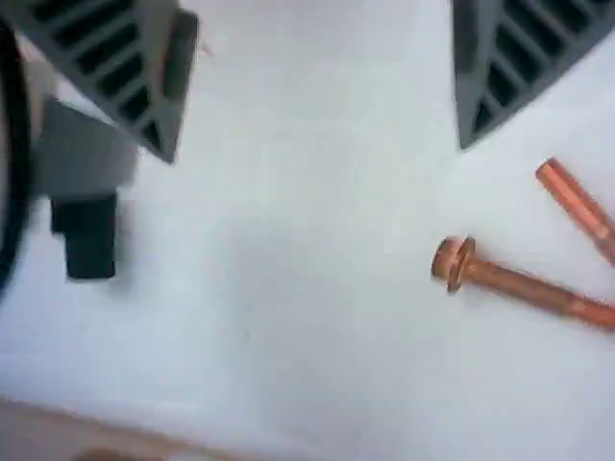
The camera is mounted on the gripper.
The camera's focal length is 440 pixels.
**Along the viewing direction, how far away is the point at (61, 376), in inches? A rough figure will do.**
I'd estimate 9 in.

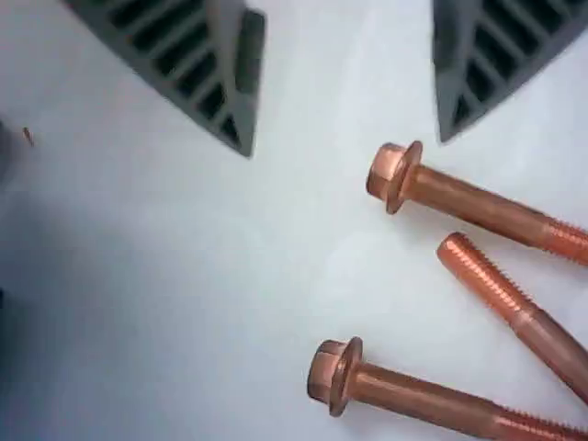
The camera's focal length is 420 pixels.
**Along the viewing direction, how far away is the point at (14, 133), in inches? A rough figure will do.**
I'd estimate 8 in.

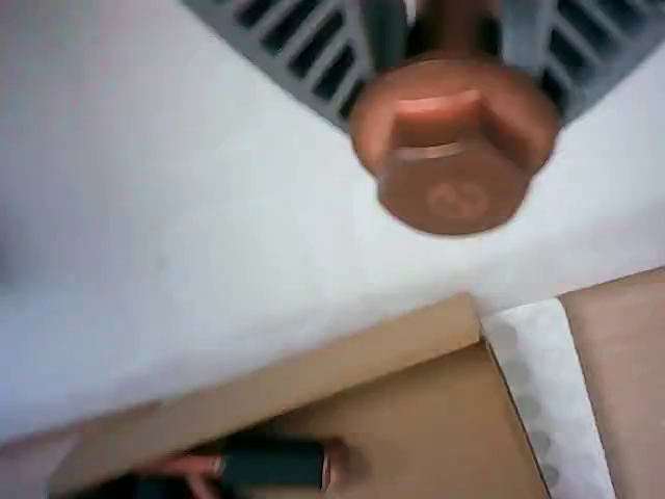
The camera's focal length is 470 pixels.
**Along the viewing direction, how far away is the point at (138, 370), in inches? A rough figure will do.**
I'd estimate 12 in.

